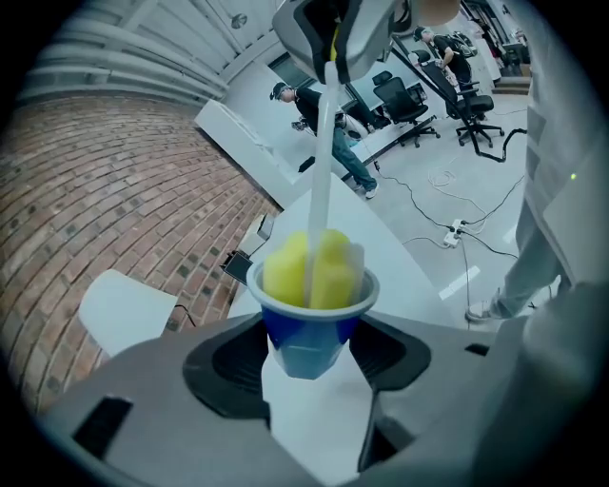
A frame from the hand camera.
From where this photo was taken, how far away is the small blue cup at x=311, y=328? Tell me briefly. The small blue cup at x=311, y=328 is at a depth of 2.7in.
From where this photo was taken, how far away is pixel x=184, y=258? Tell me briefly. Pixel x=184, y=258 is at a depth of 18.3in.
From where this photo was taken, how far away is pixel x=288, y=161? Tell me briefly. Pixel x=288, y=161 is at a depth of 84.4in.
